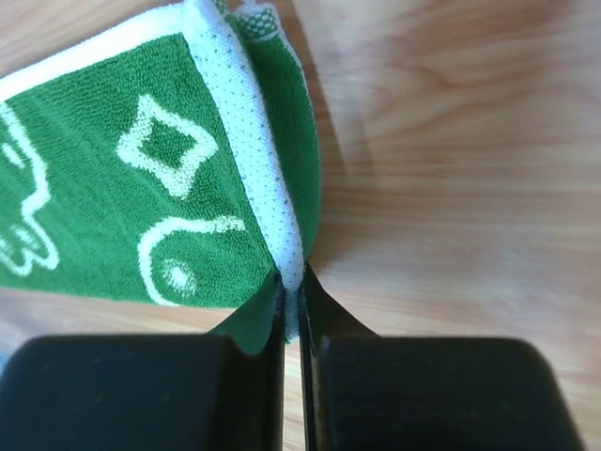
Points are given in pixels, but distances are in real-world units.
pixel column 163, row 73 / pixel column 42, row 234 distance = 15.7cm.
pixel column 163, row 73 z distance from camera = 10.7cm.
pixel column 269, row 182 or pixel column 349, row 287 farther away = Pixel column 349, row 287.
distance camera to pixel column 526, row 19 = 7.2cm.
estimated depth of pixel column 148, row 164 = 13.4cm.
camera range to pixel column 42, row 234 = 20.9cm.
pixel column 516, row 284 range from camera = 11.3cm.
